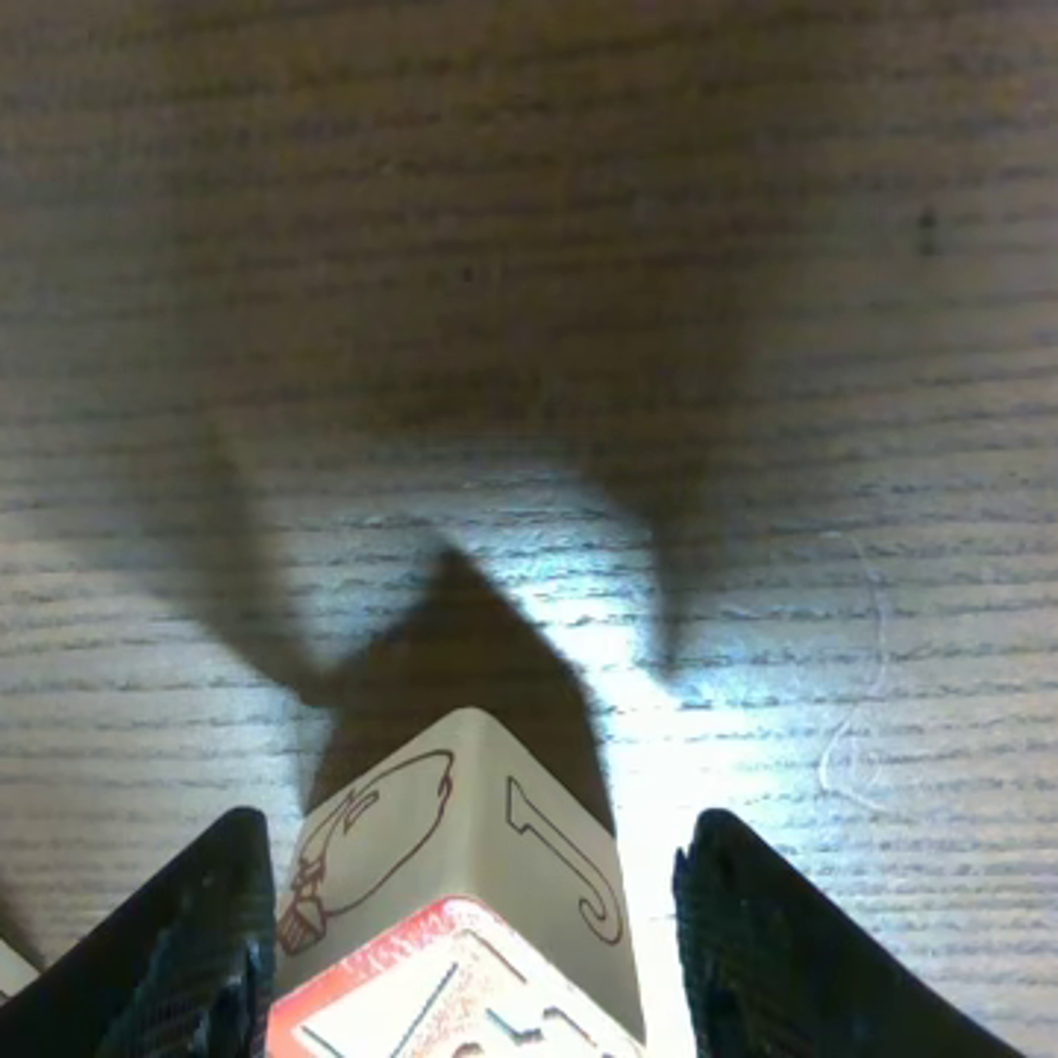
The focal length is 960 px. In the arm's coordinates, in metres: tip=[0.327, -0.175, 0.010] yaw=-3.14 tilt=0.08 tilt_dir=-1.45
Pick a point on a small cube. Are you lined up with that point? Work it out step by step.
Small cube: pixel (448, 824)
Spot straight below the gripper: (459, 867)
Gap right in the image ≈ -0.001 m
Gap up in the image ≈ 0.005 m
Image right, in the arm's axes = (cos(yaw), sin(yaw)) = (cos(-3.14), sin(-3.14)) = (-1.000, -0.002)
Image up, in the arm's axes = (-sin(yaw), cos(yaw)) = (0.002, -1.000)
Move = gap right × image right + gap up × image up = -0.001 × (-1.000, -0.002) + 0.005 × (0.002, -1.000) = (0.001, -0.005) m
Target = tip + move = (0.327, -0.175) + (0.001, -0.005) = (0.328, -0.180) m
Length of the move = √(0.001² + (-0.005)²) = 0.005 m
Lined up (within 0.02 m)? 0.005 < 0.02, so yes
